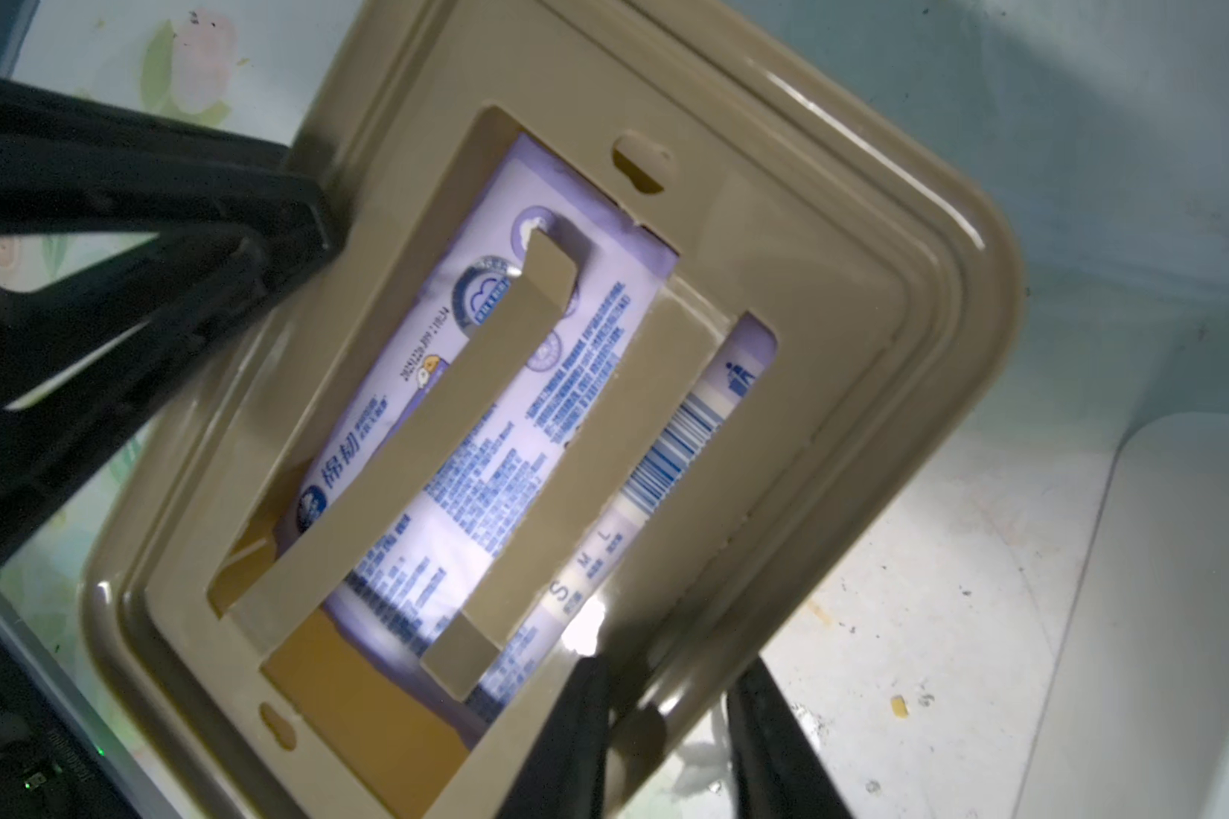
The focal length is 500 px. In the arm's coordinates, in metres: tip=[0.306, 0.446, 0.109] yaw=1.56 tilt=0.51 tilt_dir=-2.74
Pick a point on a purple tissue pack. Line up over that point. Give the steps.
Purple tissue pack: at (475, 466)
Spot straight below the gripper: (659, 674)
Offset right in the picture ≈ -0.044 m
Offset up in the picture ≈ 0.034 m
Picture right, in the arm's axes = (cos(yaw), sin(yaw)) = (cos(1.56), sin(1.56)) = (0.011, 1.000)
Picture up, in the arm's axes = (-sin(yaw), cos(yaw)) = (-1.000, 0.011)
Move = offset right · picture right + offset up · picture up = -0.044 · (0.011, 1.000) + 0.034 · (-1.000, 0.011) = (-0.034, -0.044) m
Goal = tip + move = (0.306, 0.446) + (-0.034, -0.044) = (0.272, 0.402) m
Length of the move = √((-0.034)² + (-0.044)²) = 0.056 m
Lined up already (within 0.02 m)? 0.056 ≥ 0.02, so no
